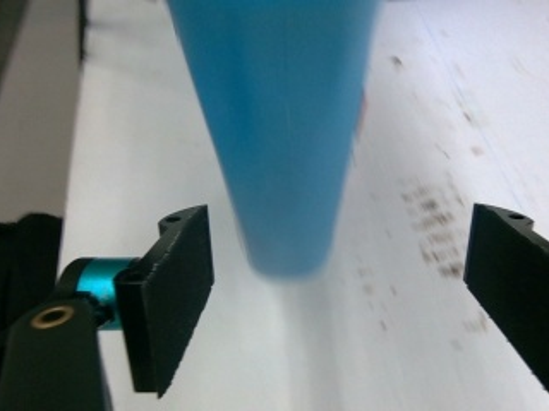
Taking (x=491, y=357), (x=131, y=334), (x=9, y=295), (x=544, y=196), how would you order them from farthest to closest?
1. (x=9, y=295)
2. (x=544, y=196)
3. (x=491, y=357)
4. (x=131, y=334)

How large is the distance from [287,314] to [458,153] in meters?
0.160

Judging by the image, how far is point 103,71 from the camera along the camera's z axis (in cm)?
32.6

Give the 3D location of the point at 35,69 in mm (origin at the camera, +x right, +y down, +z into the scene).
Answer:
(-689, -395, 1119)

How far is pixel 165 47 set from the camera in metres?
0.332

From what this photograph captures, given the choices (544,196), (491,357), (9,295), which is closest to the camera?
(491,357)

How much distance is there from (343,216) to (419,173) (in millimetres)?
61

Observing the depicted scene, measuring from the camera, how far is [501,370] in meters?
0.190

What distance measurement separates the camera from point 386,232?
0.759ft

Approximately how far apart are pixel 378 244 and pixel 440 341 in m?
0.065

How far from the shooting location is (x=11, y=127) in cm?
102.7

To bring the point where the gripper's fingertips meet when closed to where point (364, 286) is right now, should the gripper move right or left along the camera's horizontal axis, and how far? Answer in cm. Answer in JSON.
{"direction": "right", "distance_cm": 3.7}

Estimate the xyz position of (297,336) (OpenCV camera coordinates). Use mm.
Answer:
(13, 74, 210)

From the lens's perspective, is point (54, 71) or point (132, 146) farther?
point (54, 71)

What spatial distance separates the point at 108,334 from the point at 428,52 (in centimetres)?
30.8

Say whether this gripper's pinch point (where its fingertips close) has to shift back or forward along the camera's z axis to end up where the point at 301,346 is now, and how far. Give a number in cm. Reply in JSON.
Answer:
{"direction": "forward", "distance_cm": 9.6}

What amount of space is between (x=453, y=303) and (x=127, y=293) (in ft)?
0.643

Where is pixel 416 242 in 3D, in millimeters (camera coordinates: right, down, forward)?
(88, 23, 226)

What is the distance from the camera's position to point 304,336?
21.0 cm

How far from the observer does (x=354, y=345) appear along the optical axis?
0.672 feet

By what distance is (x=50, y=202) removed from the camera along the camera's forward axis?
0.908m

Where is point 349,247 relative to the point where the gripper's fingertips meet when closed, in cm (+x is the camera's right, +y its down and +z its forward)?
(3.0, 2.0, 11.8)

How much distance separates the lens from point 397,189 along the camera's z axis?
24.4 cm

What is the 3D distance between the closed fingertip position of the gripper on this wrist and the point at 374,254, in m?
0.126

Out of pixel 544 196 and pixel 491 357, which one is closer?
pixel 491 357

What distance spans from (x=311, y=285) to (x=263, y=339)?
0.136 feet

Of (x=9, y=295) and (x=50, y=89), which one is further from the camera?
(x=50, y=89)
